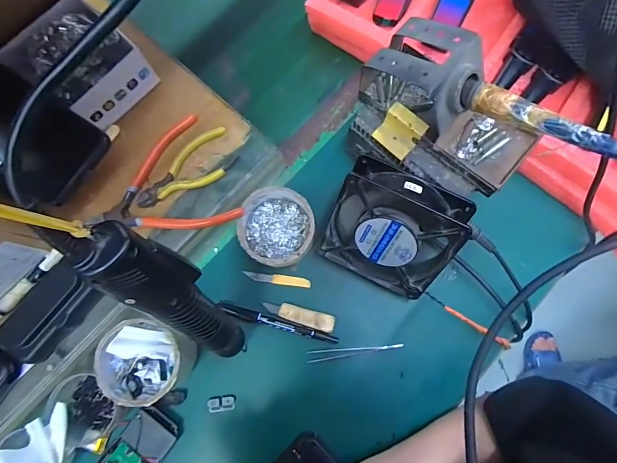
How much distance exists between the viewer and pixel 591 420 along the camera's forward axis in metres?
0.26

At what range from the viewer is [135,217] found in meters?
0.38

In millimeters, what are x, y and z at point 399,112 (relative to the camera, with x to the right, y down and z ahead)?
(86, -111, 344)

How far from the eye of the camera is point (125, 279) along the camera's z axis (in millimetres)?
218

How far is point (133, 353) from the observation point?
36.4cm

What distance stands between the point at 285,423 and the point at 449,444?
16.8 centimetres

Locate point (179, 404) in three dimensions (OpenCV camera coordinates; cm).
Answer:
(-14.0, 18.7, 40.4)

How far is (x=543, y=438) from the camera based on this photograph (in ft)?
0.93

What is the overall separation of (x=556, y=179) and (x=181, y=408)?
0.49m

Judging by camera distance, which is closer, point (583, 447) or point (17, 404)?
point (583, 447)

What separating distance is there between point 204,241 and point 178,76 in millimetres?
185

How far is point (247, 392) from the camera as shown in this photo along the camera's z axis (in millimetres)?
411

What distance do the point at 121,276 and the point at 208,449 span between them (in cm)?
28.0

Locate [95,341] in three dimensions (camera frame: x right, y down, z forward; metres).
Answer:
(-0.211, 0.109, 0.371)

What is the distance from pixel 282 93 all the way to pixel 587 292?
3.848 feet

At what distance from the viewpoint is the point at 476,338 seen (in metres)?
0.40

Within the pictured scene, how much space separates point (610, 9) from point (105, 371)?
590mm

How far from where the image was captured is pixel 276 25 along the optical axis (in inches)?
20.30

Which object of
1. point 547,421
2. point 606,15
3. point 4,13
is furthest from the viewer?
point 4,13

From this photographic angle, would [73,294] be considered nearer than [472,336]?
Yes

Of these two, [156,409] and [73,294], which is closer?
[73,294]

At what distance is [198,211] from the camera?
389mm

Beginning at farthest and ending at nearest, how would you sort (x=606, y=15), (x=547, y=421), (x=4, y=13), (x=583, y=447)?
(x=4, y=13)
(x=606, y=15)
(x=547, y=421)
(x=583, y=447)
